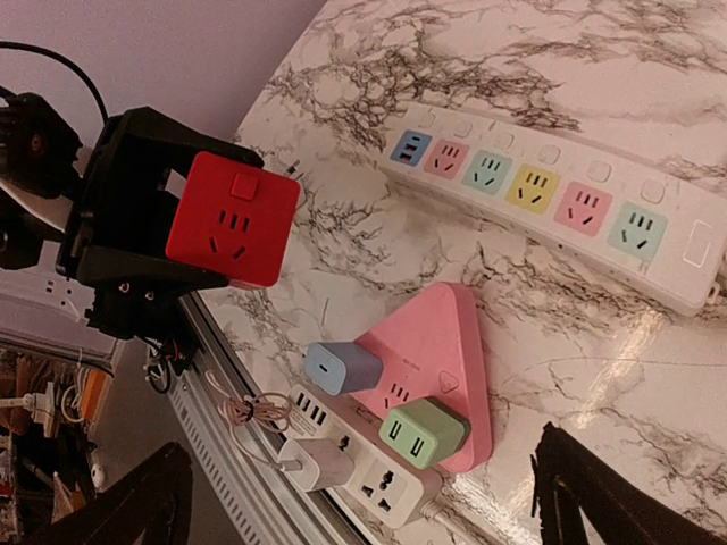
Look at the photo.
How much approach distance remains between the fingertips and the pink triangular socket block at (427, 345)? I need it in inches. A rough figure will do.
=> It's 6 in.
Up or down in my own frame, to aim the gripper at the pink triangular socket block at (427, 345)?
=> Shift down.
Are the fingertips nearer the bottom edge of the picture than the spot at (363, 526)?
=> No.
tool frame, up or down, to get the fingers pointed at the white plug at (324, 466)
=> Shift down.
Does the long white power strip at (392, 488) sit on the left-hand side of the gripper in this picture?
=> no
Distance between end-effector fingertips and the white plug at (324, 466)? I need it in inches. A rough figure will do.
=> Something like 8 in.
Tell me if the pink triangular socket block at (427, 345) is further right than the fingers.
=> yes
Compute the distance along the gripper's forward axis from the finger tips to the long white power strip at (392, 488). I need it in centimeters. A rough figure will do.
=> Around 10 cm to go.
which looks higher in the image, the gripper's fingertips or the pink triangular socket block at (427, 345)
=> In the image, the pink triangular socket block at (427, 345) appears higher than the gripper's fingertips.
